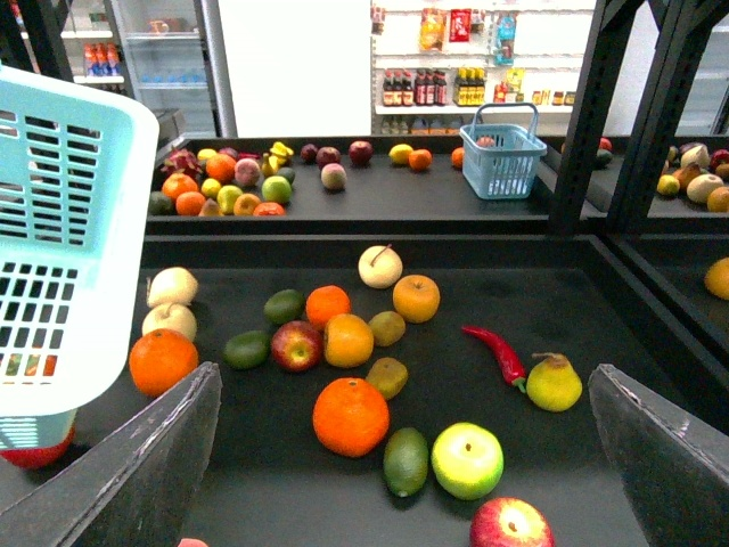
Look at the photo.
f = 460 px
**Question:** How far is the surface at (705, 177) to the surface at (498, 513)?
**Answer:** ~139.9cm

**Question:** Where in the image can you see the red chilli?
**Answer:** (496, 351)

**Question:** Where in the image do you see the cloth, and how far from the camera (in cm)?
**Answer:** not in frame

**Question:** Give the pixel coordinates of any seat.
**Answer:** seat not found

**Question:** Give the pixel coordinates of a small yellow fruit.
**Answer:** (400, 153)

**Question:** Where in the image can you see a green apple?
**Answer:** (467, 459)

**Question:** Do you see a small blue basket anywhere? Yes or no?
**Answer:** yes

